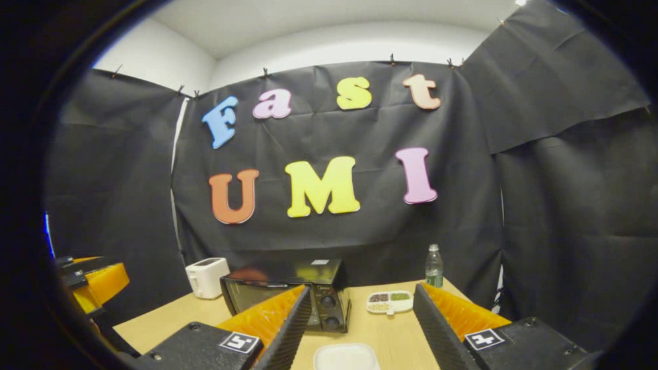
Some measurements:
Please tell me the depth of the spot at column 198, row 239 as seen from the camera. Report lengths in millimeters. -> approx. 1094 millimeters
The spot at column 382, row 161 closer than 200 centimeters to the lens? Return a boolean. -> true
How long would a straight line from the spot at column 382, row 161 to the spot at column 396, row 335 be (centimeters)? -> approx. 86.0 centimeters
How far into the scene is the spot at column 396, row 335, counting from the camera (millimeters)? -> approx. 406 millimeters
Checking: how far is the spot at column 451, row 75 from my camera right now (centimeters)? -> approx. 104.9 centimeters
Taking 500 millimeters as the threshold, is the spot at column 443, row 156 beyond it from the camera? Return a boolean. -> true
